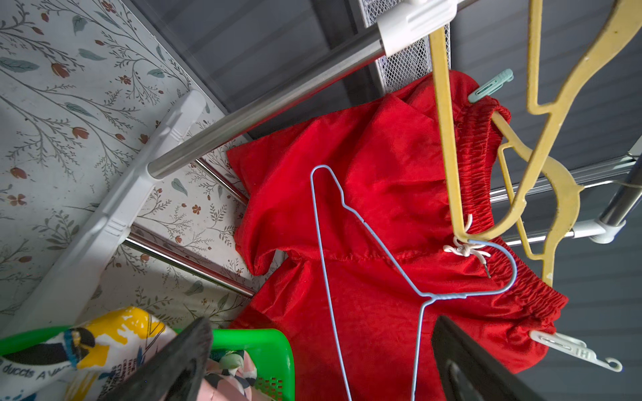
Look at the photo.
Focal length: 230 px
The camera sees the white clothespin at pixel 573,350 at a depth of 27.3 centimetres.
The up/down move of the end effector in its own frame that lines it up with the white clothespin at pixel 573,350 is 18.8 centimetres down.
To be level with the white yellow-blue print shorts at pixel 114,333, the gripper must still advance 4.1 centimetres.
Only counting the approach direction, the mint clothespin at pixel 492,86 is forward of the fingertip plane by 28.3 centimetres.
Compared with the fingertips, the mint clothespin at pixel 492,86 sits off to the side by 23.9 centimetres to the right.
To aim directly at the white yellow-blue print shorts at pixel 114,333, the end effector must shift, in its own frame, down.
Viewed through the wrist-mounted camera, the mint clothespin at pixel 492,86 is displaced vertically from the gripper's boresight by 7.9 centimetres up.
